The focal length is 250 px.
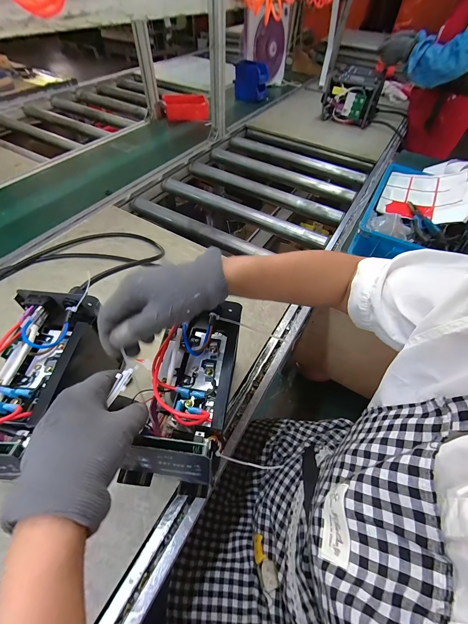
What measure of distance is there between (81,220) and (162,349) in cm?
59.7

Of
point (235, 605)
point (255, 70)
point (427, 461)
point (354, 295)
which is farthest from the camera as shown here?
point (255, 70)

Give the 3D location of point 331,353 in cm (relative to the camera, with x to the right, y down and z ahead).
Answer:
(34.4, 14.7, 90.1)

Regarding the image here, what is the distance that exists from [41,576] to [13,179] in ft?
3.351

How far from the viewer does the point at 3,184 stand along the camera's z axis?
0.769 meters

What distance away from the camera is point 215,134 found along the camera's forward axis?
3.449 feet

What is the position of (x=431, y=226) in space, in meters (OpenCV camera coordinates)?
(0.456, -0.198, 0.588)

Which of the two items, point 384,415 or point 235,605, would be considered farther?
point 235,605

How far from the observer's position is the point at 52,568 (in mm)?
148

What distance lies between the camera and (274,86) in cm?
151.9

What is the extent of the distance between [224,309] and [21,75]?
1949 mm

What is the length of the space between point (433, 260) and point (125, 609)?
552mm

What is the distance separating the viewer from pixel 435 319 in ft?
0.811

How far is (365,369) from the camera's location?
880 mm

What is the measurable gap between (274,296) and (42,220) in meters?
0.742

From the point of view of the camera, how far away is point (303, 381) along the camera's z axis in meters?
1.205

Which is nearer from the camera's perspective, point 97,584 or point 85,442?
point 85,442

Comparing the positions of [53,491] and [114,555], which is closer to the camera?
[53,491]

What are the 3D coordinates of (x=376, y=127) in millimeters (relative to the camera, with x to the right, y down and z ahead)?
(710, -920, 1265)

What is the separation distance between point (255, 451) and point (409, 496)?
15.34 inches

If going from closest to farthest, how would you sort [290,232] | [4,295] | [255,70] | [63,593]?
[63,593] → [4,295] → [290,232] → [255,70]

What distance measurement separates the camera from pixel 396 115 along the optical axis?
52.67 inches

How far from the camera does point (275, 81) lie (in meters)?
1.516
